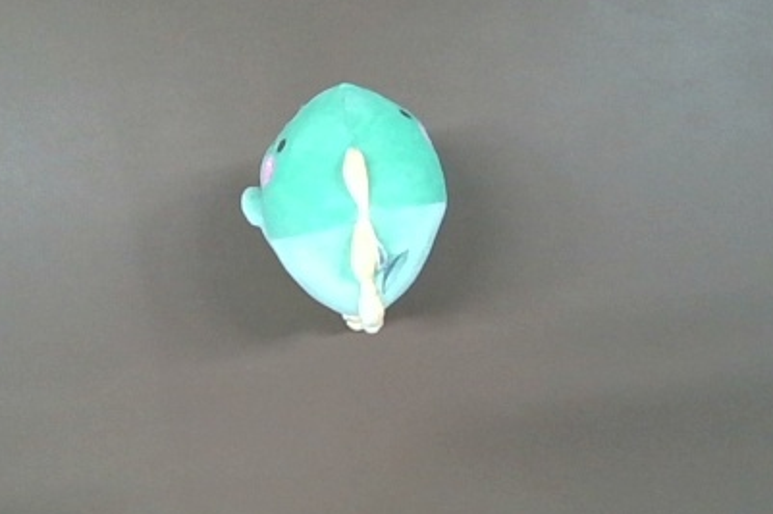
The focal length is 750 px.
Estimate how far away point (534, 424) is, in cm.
57.4
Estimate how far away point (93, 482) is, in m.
0.60
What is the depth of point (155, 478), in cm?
59.6
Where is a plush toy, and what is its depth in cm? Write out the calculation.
Location: (347, 203)
Edge pixels: (295, 279), (411, 115)
Apparent span = √((411 − 295)² + (279 − 115)²) = 201 px
Real span ≈ 10.8 cm
Depth = focal length × real span / apparent span = 750 × 10.8 / 201 = 40.3 cm
